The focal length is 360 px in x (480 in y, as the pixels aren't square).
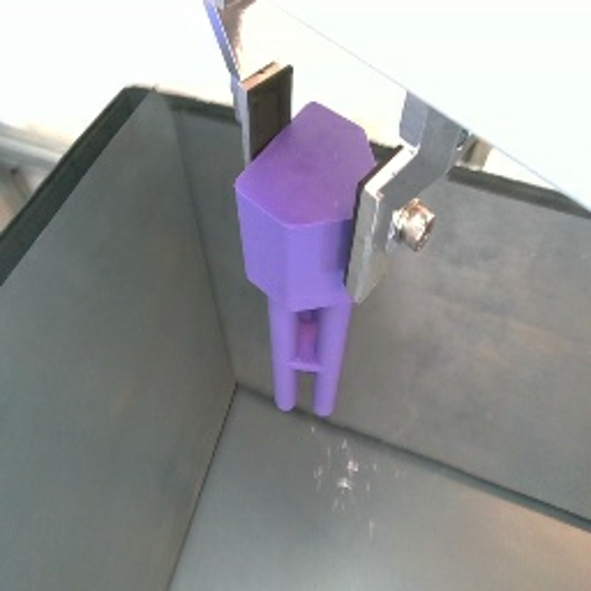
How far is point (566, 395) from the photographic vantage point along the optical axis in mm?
322

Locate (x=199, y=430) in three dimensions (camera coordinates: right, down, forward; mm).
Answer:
(-86, 96, 350)

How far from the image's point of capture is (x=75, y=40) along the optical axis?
1.776 ft

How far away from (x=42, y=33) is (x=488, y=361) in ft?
2.30

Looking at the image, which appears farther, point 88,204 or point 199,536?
point 199,536

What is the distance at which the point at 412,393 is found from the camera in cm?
35.0

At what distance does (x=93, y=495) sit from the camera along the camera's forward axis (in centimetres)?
27.6

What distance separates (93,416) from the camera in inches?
11.19

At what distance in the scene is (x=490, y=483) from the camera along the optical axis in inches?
13.90

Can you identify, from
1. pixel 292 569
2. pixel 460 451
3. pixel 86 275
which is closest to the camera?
pixel 86 275

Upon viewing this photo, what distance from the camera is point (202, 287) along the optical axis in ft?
1.23

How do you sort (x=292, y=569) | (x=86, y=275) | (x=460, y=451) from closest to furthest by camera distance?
(x=86, y=275) → (x=292, y=569) → (x=460, y=451)

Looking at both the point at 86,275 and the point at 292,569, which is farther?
the point at 292,569

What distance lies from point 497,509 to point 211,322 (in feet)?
1.02

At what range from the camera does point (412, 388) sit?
0.35 meters

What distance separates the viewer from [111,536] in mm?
281

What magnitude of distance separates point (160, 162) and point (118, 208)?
5.9 cm

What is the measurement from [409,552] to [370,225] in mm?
296

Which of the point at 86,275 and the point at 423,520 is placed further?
the point at 423,520

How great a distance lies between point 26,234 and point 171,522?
222mm

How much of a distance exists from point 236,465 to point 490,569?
24.3 centimetres

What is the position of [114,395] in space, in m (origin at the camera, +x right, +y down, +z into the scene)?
(-0.144, 0.061, 0.297)

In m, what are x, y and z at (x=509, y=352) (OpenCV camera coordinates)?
(0.203, 0.037, 0.329)
